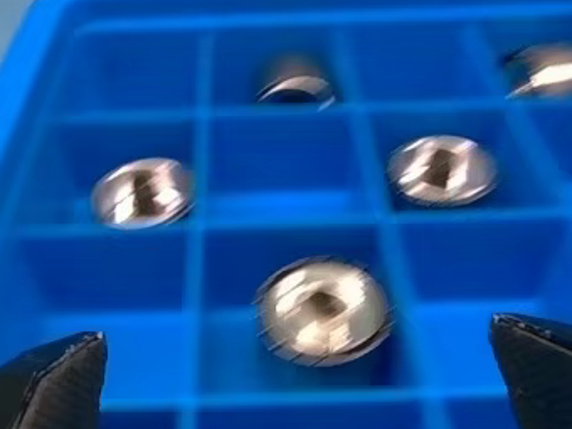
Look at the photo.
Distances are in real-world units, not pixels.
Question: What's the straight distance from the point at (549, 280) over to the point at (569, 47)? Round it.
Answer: 4 in.

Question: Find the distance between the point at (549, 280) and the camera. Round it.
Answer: 8 in.

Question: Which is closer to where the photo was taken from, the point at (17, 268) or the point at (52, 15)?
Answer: The point at (17, 268).

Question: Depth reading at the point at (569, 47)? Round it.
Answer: 10 in.

